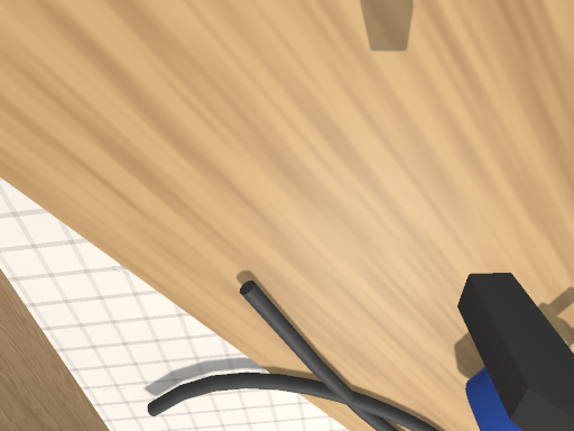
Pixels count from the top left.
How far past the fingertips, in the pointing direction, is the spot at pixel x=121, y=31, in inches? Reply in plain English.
The axial distance from the jaws to the spot at pixel x=121, y=31 is 2.0 in.
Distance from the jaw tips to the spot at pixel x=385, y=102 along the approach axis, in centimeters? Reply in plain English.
The forward offset of the spot at pixel x=385, y=102 from the gripper's fingertips along the tool axis is 5.1 cm.
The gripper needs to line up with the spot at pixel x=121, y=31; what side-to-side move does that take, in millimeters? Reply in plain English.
The left-right offset of the spot at pixel x=121, y=31 with respect to the end effector is 28 mm to the left.
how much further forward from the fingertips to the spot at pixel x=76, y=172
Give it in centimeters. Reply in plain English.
The forward offset of the spot at pixel x=76, y=172 from the gripper's fingertips along the tool axis is 5.1 cm.
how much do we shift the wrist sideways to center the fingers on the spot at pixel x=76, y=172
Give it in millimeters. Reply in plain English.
The side offset from the fingertips to the spot at pixel x=76, y=172 works out to 50 mm to the left.
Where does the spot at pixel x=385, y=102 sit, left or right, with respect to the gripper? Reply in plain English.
In this image, the spot at pixel x=385, y=102 sits on the gripper's right.
